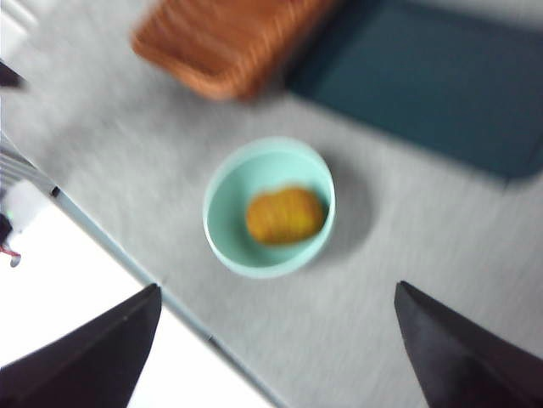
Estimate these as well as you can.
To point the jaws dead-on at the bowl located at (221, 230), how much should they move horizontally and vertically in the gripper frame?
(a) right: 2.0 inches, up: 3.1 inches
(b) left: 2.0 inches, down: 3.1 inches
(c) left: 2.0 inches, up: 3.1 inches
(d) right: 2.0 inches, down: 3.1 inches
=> (b)
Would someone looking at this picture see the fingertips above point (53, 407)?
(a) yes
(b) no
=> (a)
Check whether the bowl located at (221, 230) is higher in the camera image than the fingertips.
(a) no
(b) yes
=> (b)
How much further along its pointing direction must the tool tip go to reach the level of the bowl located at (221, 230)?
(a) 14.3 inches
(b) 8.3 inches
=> (b)
